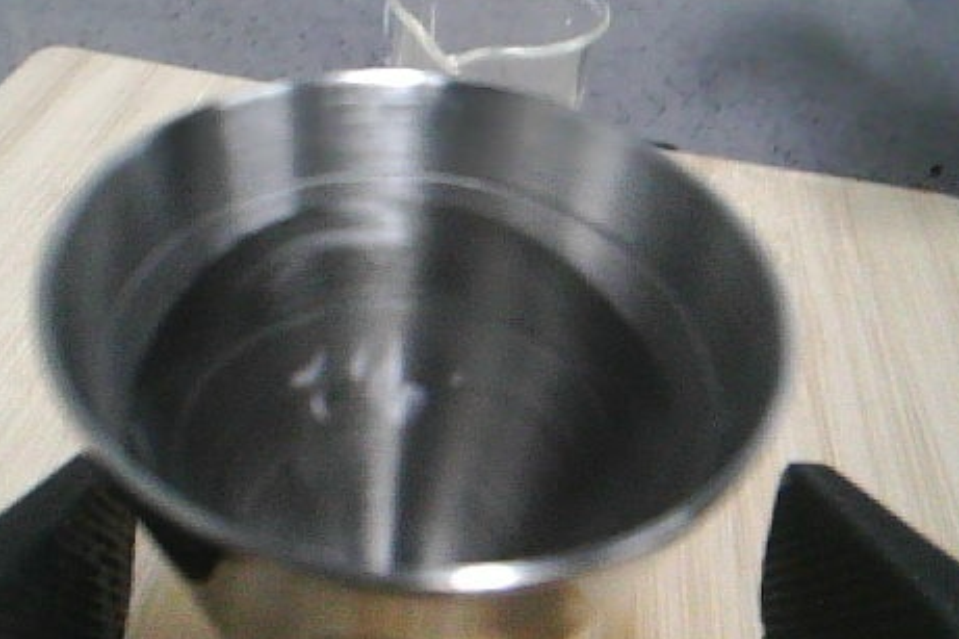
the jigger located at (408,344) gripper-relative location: Left by 0.6 centimetres, up by 1.4 centimetres, forward by 1.9 centimetres
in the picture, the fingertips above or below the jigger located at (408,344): Below
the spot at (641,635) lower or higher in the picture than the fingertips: Lower
